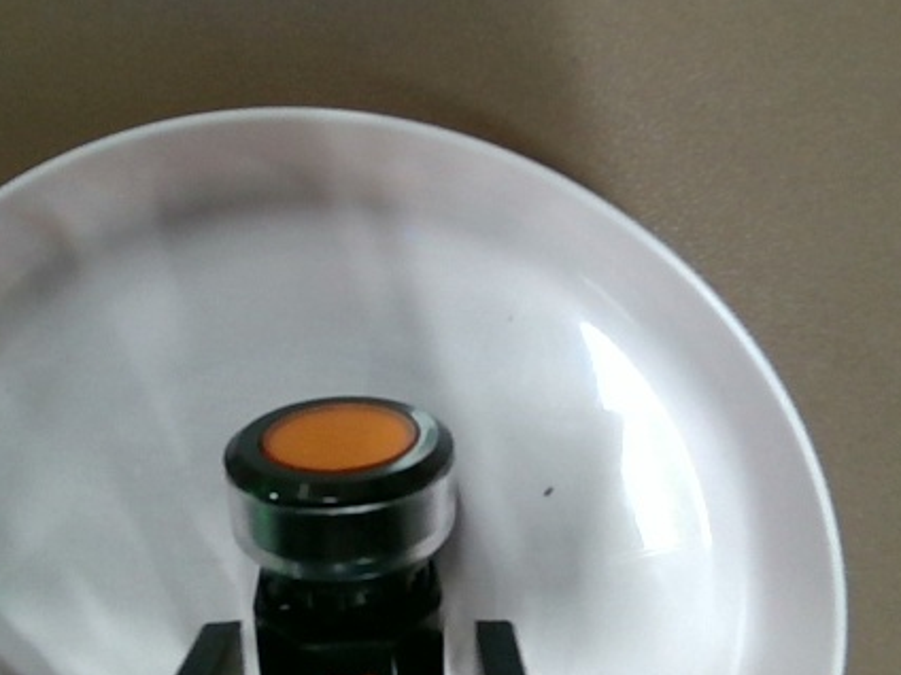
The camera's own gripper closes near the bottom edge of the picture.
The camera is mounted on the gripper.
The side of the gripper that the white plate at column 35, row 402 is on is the left.
